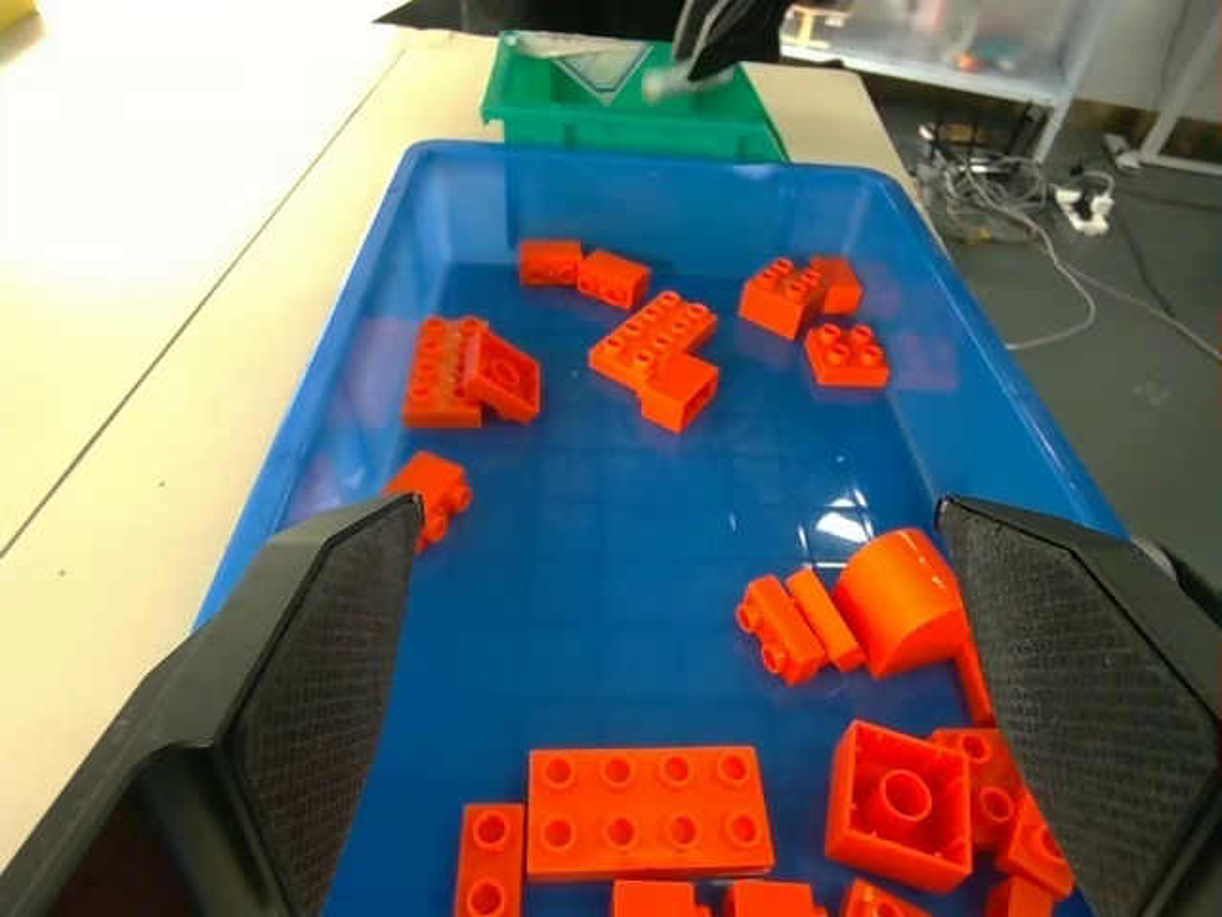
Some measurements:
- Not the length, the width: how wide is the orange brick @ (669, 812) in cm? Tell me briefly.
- A gripper closing on the orange brick @ (669, 812) needs an opening of about 2.9 cm.
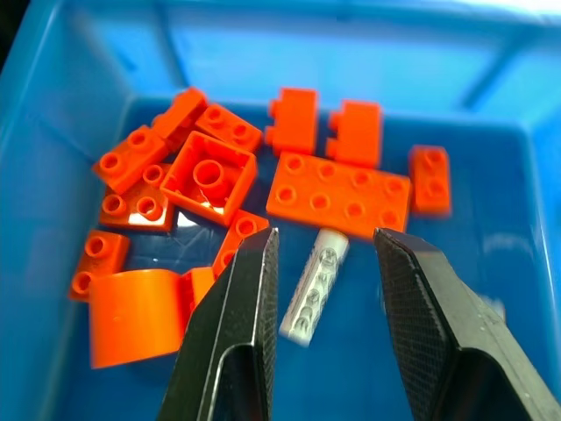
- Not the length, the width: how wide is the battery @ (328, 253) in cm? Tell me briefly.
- A gripper closing on the battery @ (328, 253) needs an opening of about 1.3 cm.
